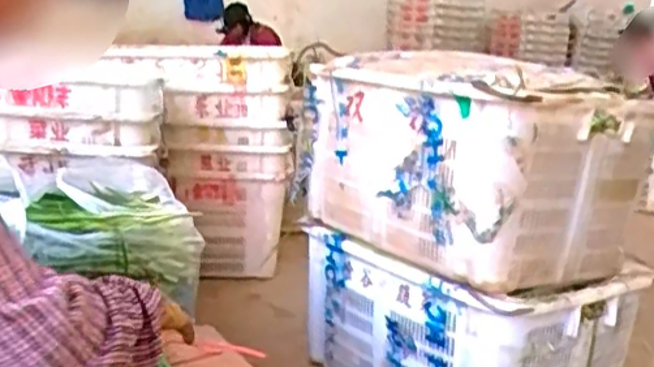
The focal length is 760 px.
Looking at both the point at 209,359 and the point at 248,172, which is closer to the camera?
the point at 209,359

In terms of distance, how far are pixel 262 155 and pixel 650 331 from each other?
1.19 m

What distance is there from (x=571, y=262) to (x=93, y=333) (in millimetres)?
973

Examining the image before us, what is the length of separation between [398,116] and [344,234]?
0.33m

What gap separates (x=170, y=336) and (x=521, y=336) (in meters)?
0.61

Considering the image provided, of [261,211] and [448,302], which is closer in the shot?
[448,302]

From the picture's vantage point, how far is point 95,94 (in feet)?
4.75

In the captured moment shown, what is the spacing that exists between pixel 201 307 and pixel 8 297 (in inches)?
67.24

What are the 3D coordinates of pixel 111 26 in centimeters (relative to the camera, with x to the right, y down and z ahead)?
(-29.5, -21.5, 104.4)

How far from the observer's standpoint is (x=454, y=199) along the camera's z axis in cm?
135.2

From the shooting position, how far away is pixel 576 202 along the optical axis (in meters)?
1.38

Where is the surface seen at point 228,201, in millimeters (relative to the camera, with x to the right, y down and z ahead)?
(-280, 50, 2165)

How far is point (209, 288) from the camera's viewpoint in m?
2.33

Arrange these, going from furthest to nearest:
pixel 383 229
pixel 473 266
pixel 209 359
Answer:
pixel 383 229 > pixel 473 266 > pixel 209 359

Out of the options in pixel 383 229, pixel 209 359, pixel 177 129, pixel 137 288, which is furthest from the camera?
pixel 177 129

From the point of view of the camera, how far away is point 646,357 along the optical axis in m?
1.97

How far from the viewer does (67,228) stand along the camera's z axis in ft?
4.03

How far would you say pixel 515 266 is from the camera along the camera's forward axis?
133.2 centimetres

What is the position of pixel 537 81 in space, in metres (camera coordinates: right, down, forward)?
(0.391, -0.190, 1.425)

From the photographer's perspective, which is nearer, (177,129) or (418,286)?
(418,286)

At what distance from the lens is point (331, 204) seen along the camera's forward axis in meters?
1.63

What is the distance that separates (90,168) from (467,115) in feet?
2.22

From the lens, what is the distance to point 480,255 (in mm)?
1350
